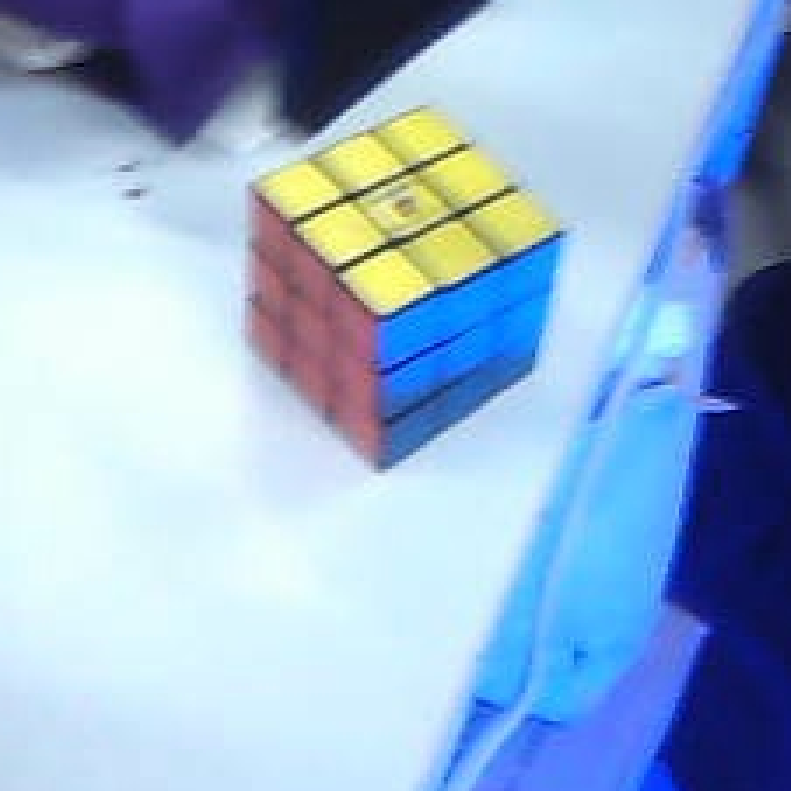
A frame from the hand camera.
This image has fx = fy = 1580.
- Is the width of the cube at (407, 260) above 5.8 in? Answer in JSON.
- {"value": false}
